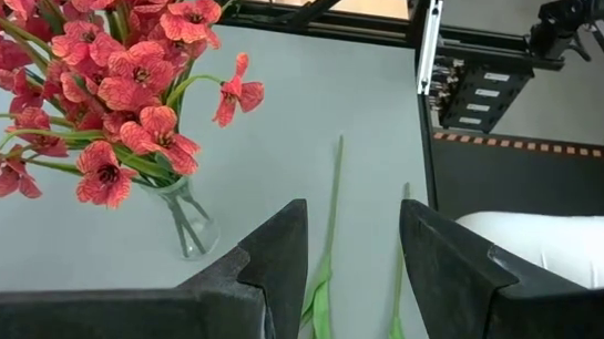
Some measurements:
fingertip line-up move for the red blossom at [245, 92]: 0.049 meters left; 0.024 meters up
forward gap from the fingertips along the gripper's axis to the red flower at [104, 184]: 0.063 meters
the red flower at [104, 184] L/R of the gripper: left
